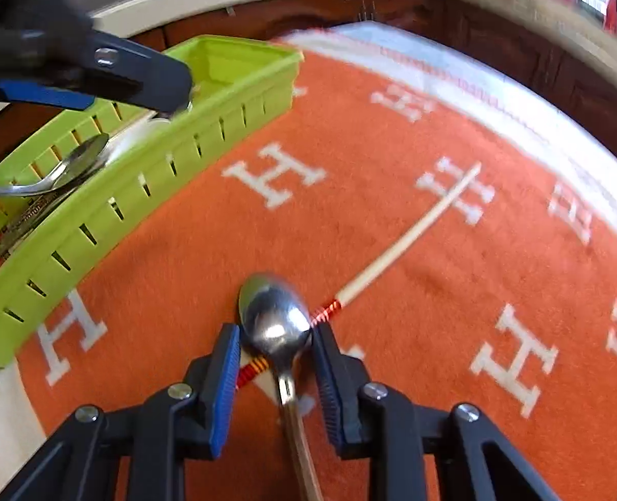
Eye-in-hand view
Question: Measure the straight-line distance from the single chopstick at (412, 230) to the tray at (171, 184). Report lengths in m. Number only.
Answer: 0.139

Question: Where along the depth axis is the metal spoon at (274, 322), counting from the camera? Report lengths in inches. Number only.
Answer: 4.8

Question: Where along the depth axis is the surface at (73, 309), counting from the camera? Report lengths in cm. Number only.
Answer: 12.7

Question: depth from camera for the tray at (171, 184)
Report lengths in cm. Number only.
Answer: 16.8

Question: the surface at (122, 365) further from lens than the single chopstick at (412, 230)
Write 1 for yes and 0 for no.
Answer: 0

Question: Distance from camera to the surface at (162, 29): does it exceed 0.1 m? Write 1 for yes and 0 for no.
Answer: 1

